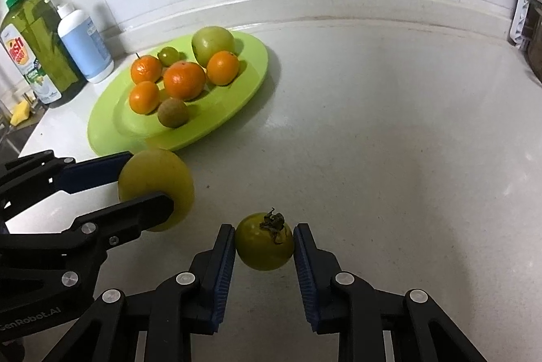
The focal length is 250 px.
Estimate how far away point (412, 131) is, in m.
0.182
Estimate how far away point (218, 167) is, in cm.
19.5
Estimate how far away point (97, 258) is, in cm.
8.4
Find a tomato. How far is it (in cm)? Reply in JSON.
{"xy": [263, 240], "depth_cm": 10.7}
